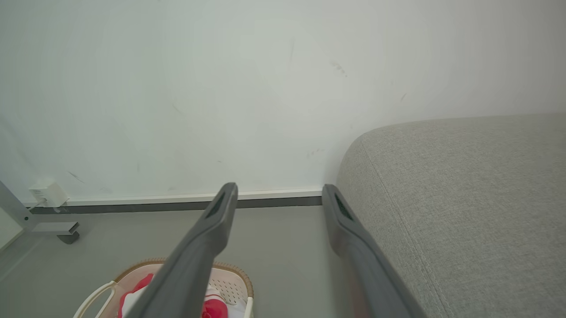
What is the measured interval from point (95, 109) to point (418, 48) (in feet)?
2.814

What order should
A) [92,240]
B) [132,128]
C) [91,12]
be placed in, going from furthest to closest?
[92,240], [132,128], [91,12]

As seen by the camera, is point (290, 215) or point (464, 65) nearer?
point (464, 65)

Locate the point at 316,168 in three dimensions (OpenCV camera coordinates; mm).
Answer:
(108, -24, 672)

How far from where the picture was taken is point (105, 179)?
29.50 inches

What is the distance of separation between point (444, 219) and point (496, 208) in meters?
0.052

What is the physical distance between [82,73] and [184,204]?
0.483 metres

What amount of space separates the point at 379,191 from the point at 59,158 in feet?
3.253

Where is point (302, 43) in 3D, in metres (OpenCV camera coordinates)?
(0.047, -0.300, 0.479)

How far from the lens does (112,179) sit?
2.451 feet

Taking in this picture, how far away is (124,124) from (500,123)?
0.877 meters

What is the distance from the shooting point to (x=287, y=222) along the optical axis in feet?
2.321

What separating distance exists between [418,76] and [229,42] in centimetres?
45.2

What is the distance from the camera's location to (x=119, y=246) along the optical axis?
2.292ft

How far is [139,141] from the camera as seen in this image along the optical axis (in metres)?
0.652

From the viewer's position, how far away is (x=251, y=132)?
61.5 centimetres

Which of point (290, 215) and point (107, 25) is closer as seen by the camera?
point (107, 25)

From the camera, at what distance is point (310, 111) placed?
570 mm

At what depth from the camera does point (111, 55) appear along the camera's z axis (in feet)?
1.686

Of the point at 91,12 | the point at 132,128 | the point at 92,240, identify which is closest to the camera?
the point at 91,12

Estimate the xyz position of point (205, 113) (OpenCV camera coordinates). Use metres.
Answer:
(-0.208, -0.173, 0.589)

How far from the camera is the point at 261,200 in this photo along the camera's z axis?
75.8cm

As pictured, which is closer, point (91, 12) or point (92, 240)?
point (91, 12)
